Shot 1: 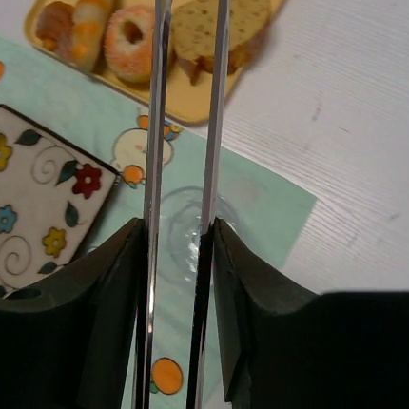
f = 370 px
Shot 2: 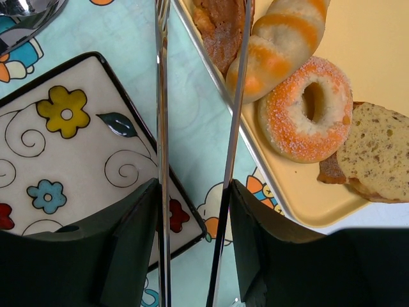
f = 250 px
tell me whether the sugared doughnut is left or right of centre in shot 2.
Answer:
Right.
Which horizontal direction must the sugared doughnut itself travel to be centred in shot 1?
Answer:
Right.
